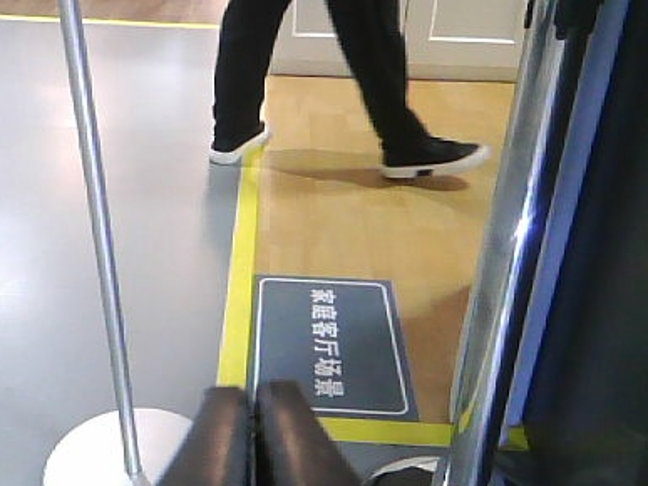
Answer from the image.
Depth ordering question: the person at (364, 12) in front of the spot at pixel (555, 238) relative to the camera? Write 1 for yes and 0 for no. 0
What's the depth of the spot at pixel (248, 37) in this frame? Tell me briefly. The range from the camera to the spot at pixel (248, 37) is 209.0 centimetres.
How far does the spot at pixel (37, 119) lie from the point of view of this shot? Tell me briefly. The spot at pixel (37, 119) has a depth from the camera of 248.6 centimetres.
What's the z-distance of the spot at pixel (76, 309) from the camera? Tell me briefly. The spot at pixel (76, 309) lies at roughly 166.1 centimetres from the camera.
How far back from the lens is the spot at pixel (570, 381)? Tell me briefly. The spot at pixel (570, 381) appears at a camera distance of 122.5 centimetres.
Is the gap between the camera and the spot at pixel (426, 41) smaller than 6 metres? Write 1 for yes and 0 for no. 1
